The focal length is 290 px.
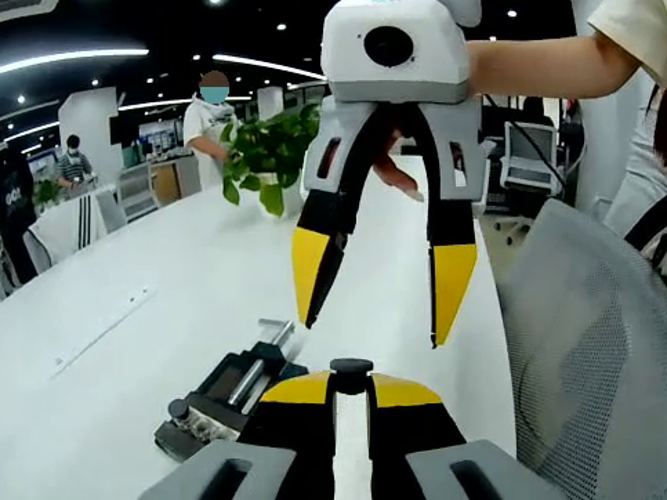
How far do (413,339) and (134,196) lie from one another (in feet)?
10.345

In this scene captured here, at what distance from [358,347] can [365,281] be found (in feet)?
0.501

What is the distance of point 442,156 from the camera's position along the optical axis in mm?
134

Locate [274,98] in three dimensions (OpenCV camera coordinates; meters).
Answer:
(-1.222, -3.044, 5.278)

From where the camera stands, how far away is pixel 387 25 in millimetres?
97

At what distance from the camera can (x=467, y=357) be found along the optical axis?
0.293m

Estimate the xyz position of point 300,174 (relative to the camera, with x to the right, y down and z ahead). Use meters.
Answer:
(-0.090, -0.202, 0.768)

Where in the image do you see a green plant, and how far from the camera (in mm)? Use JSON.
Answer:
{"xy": [258, 156], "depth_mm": 710}

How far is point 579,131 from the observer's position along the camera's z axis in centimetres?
162.5

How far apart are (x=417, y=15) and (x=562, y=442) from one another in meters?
0.322

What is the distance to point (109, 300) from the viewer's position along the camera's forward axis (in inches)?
17.99

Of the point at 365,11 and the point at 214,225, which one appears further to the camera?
the point at 214,225

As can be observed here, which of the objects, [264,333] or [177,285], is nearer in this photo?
[264,333]

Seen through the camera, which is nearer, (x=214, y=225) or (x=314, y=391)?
(x=314, y=391)

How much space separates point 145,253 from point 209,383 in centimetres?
53.7

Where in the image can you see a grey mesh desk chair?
(597, 370)

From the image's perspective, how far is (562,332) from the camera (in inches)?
9.26

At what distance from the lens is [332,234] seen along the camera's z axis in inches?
5.77

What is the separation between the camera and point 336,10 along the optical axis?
0.100 meters
